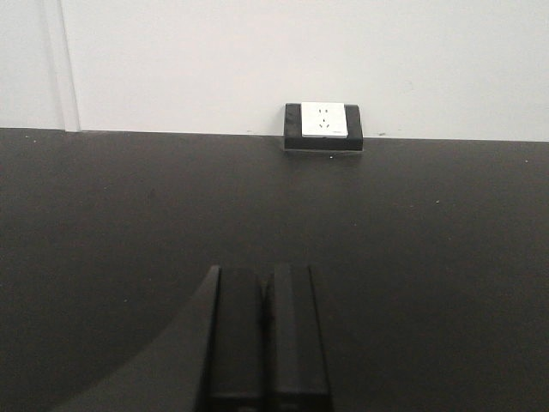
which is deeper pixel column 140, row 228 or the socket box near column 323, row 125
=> socket box near column 323, row 125
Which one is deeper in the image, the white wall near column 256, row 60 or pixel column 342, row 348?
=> white wall near column 256, row 60
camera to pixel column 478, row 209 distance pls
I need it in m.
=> 0.570
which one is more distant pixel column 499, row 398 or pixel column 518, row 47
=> pixel column 518, row 47
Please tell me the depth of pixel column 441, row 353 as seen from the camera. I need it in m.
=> 0.332
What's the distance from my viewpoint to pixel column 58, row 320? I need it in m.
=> 0.353
